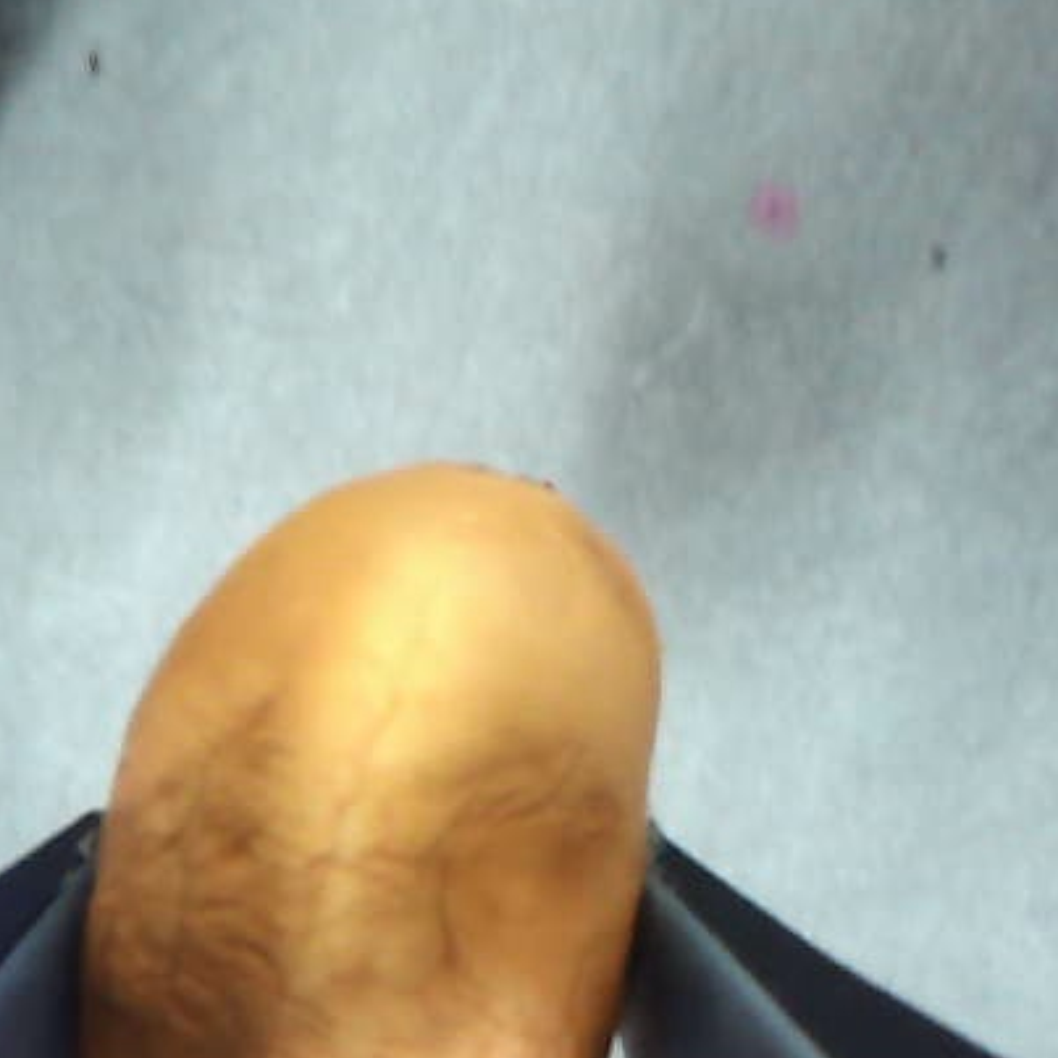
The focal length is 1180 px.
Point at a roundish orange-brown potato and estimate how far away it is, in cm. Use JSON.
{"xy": [379, 841], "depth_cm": 9.0}
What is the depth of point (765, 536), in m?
0.277
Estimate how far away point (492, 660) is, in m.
0.095
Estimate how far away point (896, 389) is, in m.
0.271
